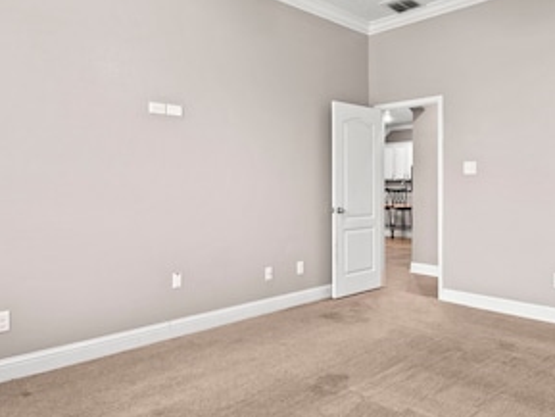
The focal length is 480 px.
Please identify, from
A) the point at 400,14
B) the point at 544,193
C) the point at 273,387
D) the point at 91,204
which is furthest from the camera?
the point at 400,14

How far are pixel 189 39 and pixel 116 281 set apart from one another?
1976 millimetres

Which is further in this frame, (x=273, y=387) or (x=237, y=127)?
(x=237, y=127)

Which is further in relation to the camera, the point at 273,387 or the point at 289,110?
the point at 289,110

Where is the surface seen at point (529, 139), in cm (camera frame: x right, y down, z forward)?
(231, -63, 415)

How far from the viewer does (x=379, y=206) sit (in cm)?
546

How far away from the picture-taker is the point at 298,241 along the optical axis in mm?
4811

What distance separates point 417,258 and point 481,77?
9.94 ft

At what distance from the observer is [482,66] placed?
4466 mm

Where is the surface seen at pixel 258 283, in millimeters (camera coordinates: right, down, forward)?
(-150, 685, 4481)

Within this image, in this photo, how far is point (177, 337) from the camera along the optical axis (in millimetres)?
3885

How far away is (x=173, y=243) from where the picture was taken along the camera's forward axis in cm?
387

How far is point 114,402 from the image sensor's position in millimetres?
2795

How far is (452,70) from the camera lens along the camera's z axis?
4.70m

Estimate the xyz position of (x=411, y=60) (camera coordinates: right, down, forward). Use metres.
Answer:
(1.49, -1.62, 5.07)

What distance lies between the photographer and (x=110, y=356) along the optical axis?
3512mm

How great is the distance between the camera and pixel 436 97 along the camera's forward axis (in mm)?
4833

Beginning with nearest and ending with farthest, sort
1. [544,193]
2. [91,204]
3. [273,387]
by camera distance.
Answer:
1. [273,387]
2. [91,204]
3. [544,193]

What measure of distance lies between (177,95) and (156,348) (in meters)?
1.94

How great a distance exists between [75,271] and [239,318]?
1.47 meters

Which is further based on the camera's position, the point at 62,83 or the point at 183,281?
the point at 183,281

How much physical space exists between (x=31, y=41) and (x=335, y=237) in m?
3.15

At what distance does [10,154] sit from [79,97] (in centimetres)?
58
